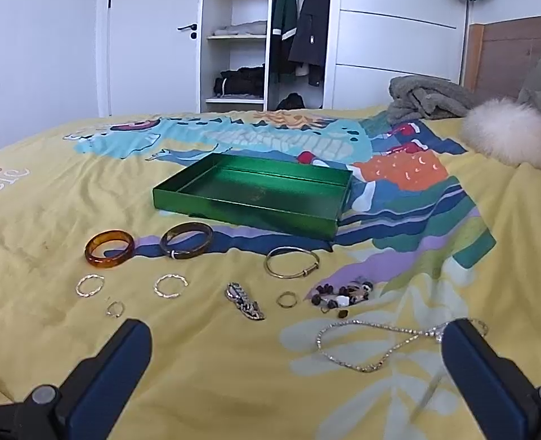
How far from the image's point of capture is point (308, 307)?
358mm

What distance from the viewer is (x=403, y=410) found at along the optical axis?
0.761 feet

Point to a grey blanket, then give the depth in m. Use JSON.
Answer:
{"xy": [427, 98], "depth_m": 0.912}

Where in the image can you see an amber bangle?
[108, 249]

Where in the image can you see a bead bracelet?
(343, 292)

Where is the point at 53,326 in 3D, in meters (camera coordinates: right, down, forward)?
(-0.243, 0.116, 0.315)

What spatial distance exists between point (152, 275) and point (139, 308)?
0.063 meters

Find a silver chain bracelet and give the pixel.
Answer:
(245, 301)

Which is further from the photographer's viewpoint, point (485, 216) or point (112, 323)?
point (485, 216)

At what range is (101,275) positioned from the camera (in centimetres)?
40.5

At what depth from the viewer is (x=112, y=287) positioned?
38.4 centimetres

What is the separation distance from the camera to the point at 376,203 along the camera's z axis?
554 millimetres

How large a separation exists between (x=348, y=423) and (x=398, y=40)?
5.930ft

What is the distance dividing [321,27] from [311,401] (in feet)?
5.913

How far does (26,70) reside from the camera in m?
1.719

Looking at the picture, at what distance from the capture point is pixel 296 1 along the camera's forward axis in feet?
5.387

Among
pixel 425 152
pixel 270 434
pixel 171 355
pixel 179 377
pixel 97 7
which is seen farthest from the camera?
pixel 97 7

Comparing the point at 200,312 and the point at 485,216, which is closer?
the point at 200,312

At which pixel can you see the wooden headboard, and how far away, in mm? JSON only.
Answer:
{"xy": [499, 58], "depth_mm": 1026}

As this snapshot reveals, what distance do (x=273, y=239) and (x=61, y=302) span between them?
29.8cm

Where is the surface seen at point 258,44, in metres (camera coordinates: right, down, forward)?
(-0.097, -1.180, 2.125)

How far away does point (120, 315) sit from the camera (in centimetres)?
34.2

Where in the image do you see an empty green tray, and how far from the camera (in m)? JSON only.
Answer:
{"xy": [246, 217], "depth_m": 0.508}
